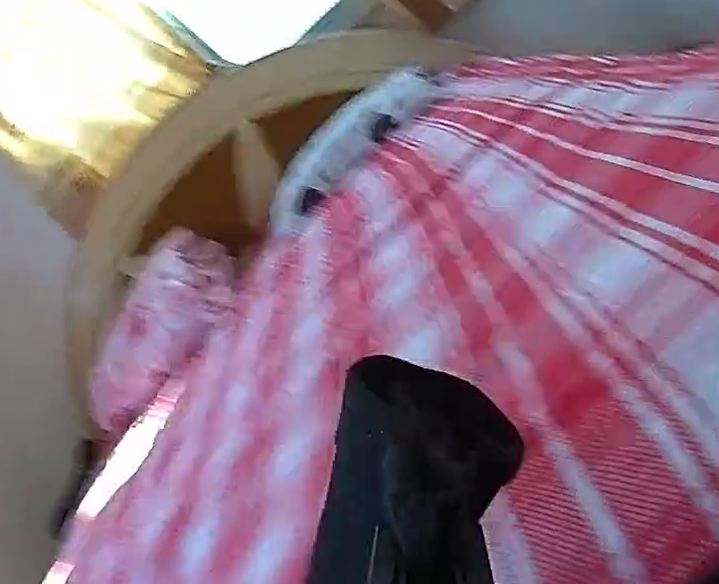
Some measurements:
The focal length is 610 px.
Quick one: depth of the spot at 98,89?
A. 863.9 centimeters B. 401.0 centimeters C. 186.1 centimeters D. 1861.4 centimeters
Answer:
C
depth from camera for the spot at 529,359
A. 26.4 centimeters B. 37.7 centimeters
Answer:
B
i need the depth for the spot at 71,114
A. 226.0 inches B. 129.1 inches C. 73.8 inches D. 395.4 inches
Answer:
C
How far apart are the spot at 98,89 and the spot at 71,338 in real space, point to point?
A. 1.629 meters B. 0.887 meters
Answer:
B
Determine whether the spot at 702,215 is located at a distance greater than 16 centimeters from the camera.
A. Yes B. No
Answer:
A
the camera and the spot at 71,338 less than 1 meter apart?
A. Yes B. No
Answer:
B
